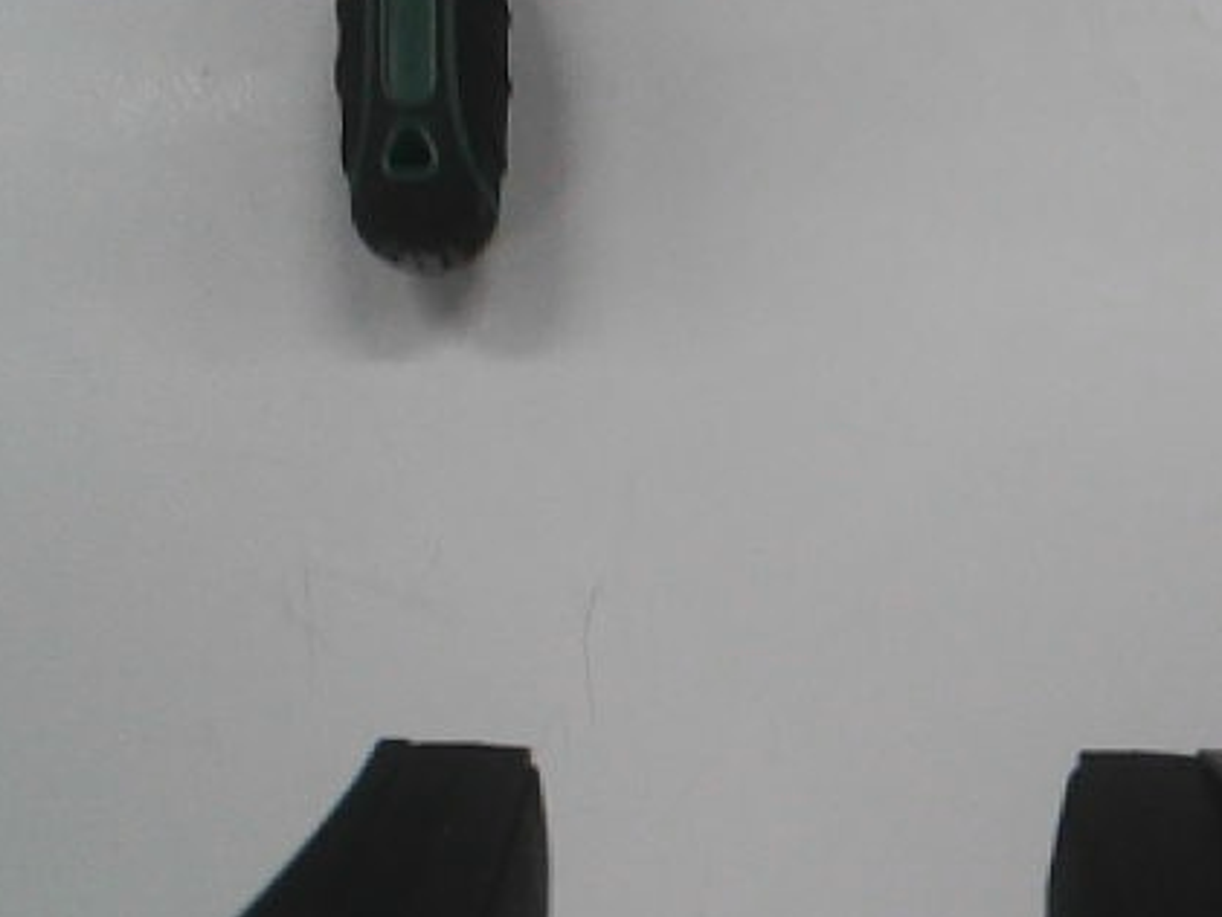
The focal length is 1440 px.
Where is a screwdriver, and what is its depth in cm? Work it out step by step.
Pixel: (419, 73)
Endpoints: (338, 46), (506, 46)
Size in the image = 506 - 338 = 168 px
Actual size ≈ 3.2 cm
Depth = focal length × actual size / size in the image = 1440 × 3.2 / 168 = 27.4 cm
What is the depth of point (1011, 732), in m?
0.261
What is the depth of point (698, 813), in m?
0.257
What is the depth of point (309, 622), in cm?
26.4
